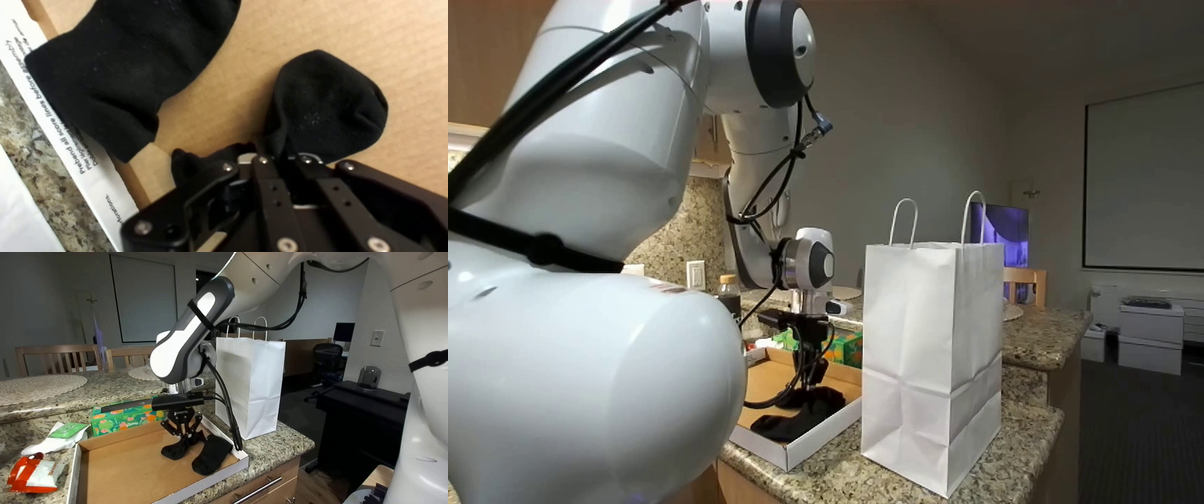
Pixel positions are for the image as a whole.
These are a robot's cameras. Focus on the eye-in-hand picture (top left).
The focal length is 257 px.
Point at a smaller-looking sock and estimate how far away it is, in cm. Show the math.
Position in the image: (329, 108)
Edges: (273, 100), (387, 116)
Apparent size = √((387 - 273)² + (116 - 100)²) = 115 px
Real size ≈ 7.0 cm
Distance = focal length × real size / apparent size = 257 × 7.0 / 115 = 15.6 cm
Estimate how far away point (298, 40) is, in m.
0.167
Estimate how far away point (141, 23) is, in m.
0.160
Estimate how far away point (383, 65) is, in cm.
16.7
